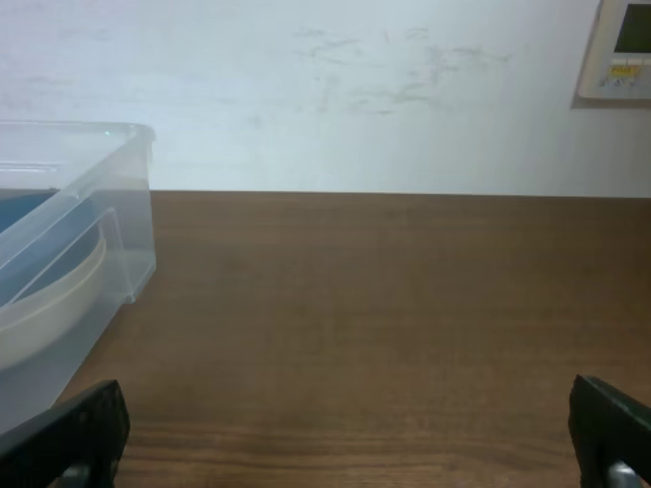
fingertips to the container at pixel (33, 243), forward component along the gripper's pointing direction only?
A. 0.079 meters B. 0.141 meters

B

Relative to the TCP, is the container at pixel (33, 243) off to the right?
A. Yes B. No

B

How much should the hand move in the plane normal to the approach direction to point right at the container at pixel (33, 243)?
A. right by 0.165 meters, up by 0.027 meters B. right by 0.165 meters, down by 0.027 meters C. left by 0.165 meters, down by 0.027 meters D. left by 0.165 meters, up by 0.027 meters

C

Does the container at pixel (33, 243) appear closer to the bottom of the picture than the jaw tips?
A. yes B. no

B

